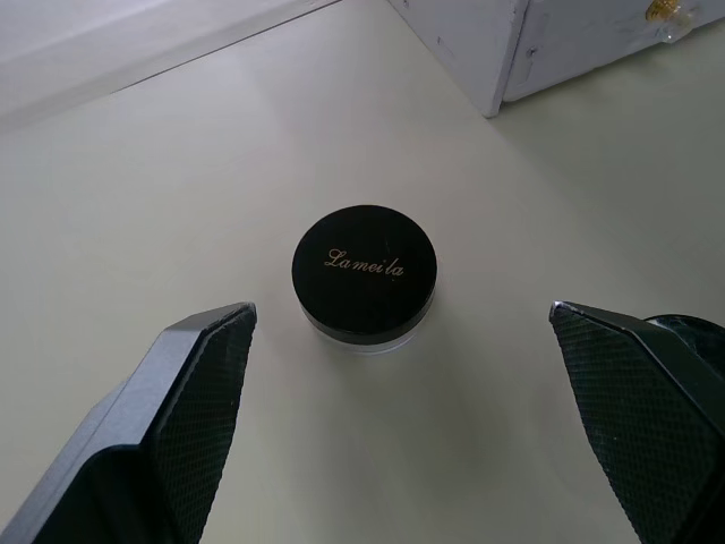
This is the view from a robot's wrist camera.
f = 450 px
the compacts seen at <365, 277> width, estimated:
5.0 cm.
